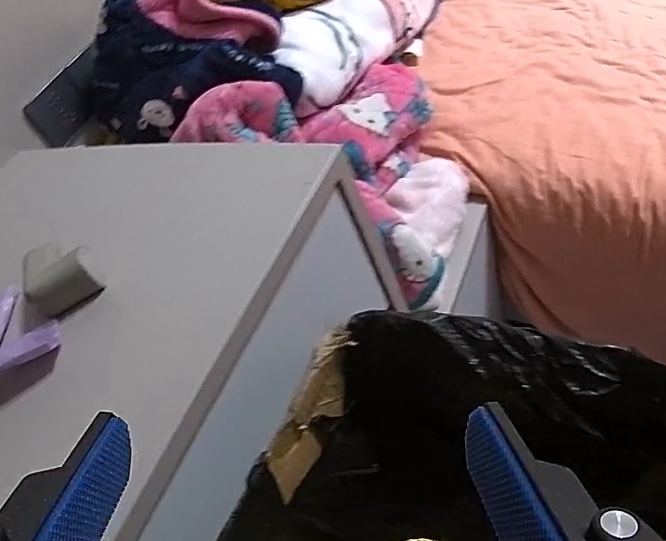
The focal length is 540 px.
Question: Please tell me whether the spot at (291,292) or the spot at (142,32) is farther from the camera.
Answer: spot at (142,32)

Question: Kindly provide the distance between the spot at (353,205) and the spot at (20,432). Use inches. A rough figure will do.
Answer: 11

Question: Which one is closer to the lens, the spot at (597,197) or the spot at (20,432), in this image?
Answer: spot at (20,432)

